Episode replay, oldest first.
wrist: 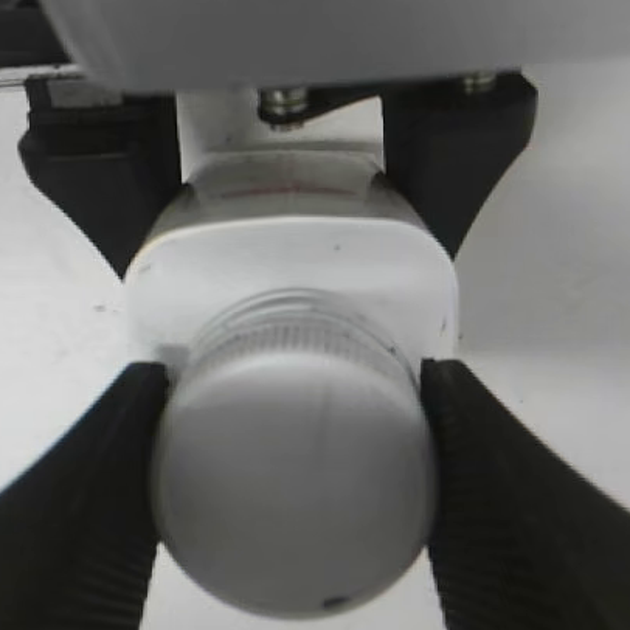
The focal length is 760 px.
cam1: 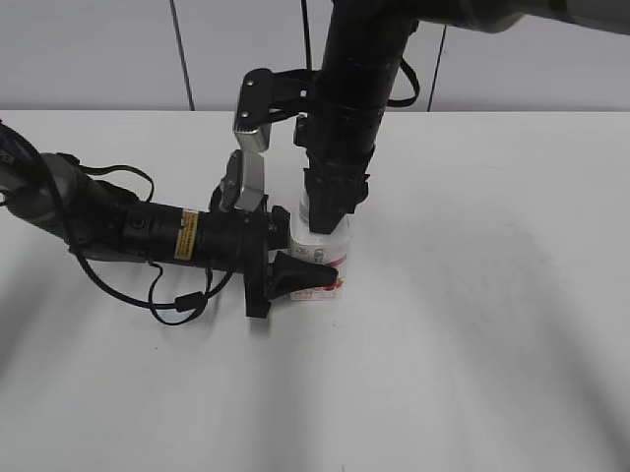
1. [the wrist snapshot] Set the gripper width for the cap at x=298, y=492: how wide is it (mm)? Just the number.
35
